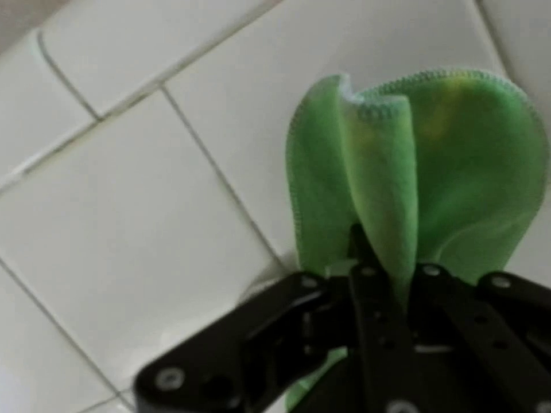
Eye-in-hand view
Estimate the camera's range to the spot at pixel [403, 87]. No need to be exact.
It's roughly 14 centimeters from the lens.
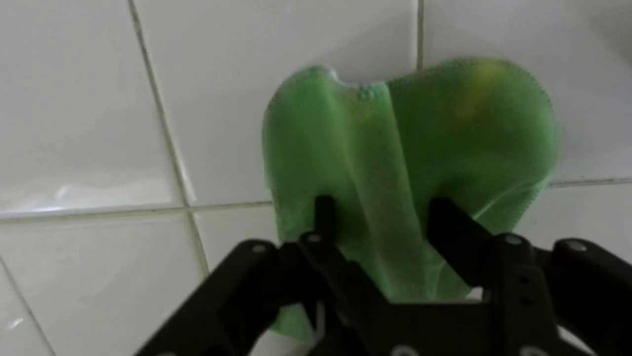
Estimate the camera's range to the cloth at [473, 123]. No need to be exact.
It's roughly 14 centimeters from the lens.
